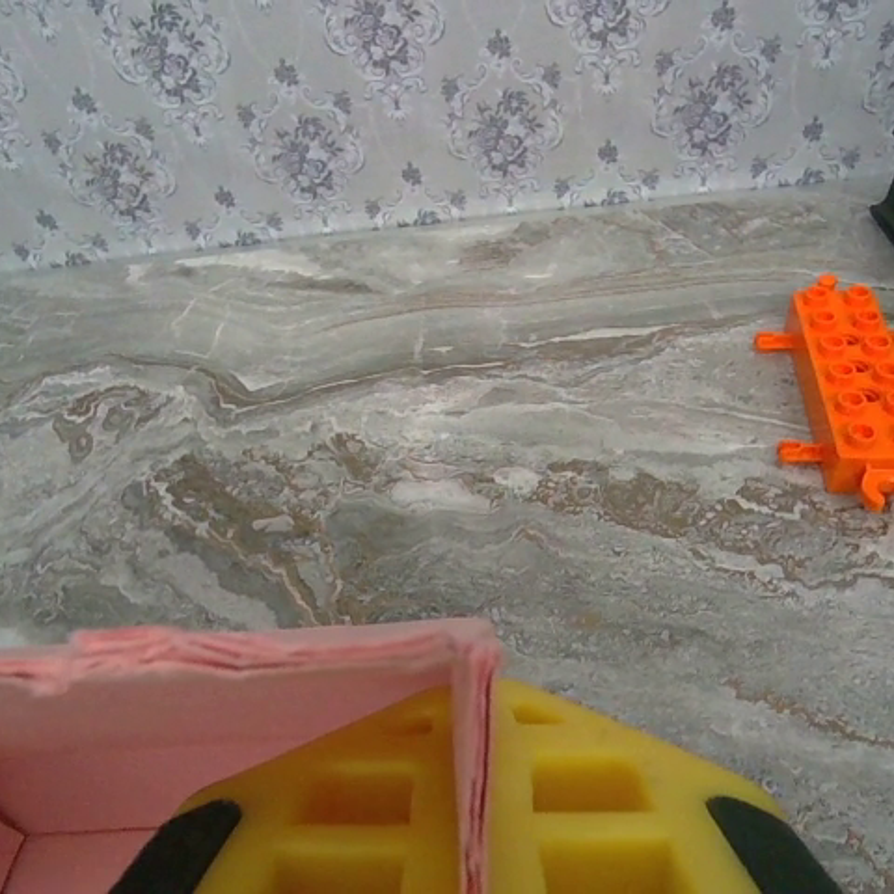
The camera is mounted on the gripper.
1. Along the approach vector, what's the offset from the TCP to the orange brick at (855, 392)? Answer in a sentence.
Measured along the approach axis, the fingertips are short of the orange brick at (855, 392) by 17.0 cm.
